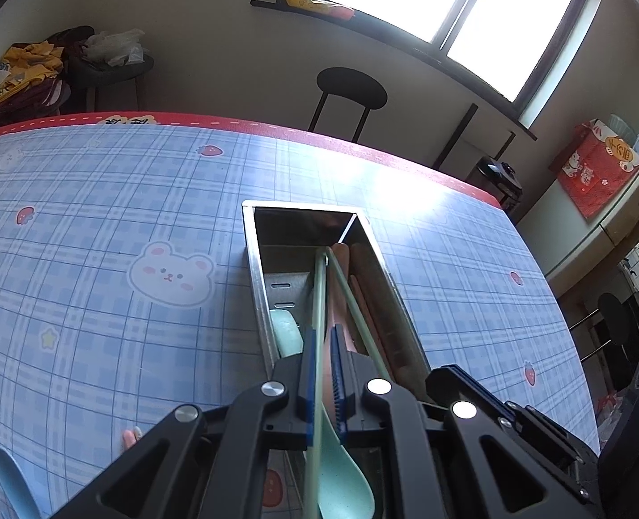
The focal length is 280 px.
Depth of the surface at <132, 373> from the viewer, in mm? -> 126 mm
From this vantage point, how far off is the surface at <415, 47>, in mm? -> 872 mm
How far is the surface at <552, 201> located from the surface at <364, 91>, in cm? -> 136.2 cm
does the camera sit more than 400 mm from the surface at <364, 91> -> yes
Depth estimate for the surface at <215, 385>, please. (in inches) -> 5.6 in
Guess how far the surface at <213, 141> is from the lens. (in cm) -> 29.6 cm
